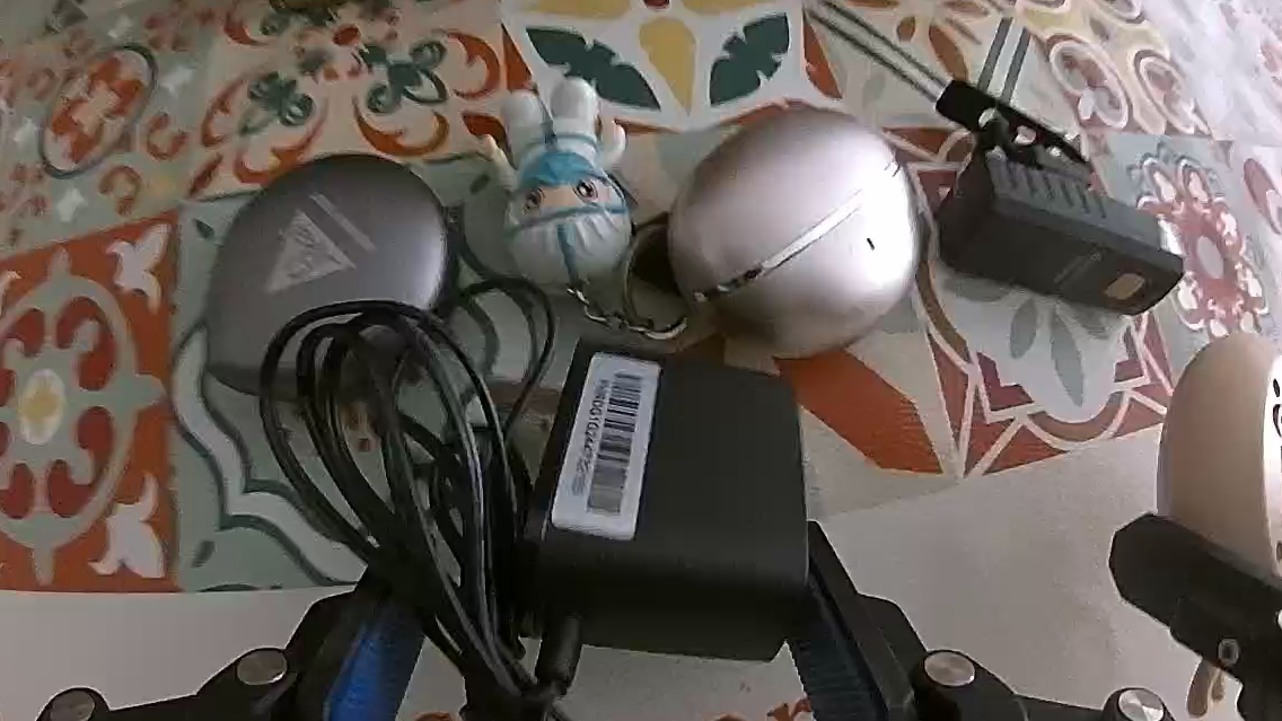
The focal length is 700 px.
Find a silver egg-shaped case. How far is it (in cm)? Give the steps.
Position in the image: (798, 236)
Opposite edges: (720, 144), (875, 324)
Apparent size = √((875 − 720)² + (324 − 144)²) = 238 px
Actual size ≈ 4.9 cm
Distance from the camera = focal length × actual size ÷ apparent size = 700 × 4.9 ÷ 238 = 14.4 cm
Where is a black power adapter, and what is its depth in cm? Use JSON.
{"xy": [669, 483], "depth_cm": 10.4}
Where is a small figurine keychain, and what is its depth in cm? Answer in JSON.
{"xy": [562, 202], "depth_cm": 13.7}
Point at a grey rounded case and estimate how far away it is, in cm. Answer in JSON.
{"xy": [330, 260], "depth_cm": 13.0}
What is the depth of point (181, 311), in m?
0.155
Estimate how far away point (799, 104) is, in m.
0.179
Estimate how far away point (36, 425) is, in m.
0.144
